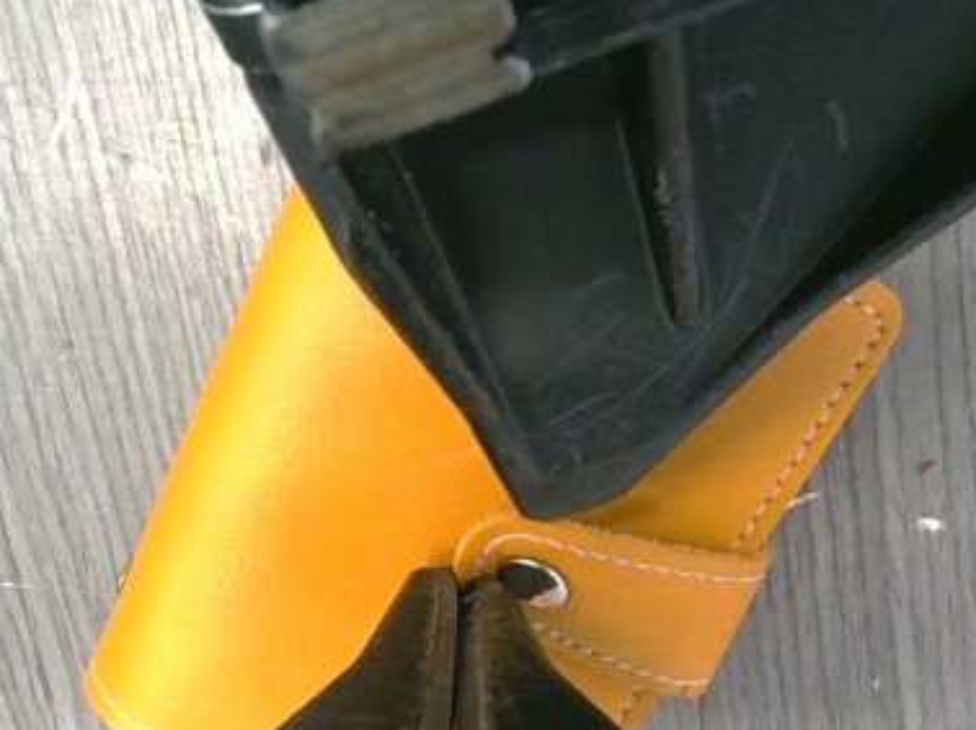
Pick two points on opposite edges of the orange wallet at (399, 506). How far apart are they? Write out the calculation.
True span ≈ 8.0 cm
Endpoints: (171, 472), (768, 563)
Span in the image = √((768 − 171)² + (563 − 472)²) = 604 px
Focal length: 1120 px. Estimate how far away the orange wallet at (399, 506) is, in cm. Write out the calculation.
Distance from the camera = focal length × true span / span in the image = 1120 × 8.0 / 604 = 14.8 cm
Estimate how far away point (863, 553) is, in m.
0.166
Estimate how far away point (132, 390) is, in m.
0.164
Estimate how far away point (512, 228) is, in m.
0.091
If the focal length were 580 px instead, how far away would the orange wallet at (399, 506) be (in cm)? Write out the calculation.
Distance from the camera = focal length × true span / span in the image = 580 × 8.0 / 604 = 7.7 cm
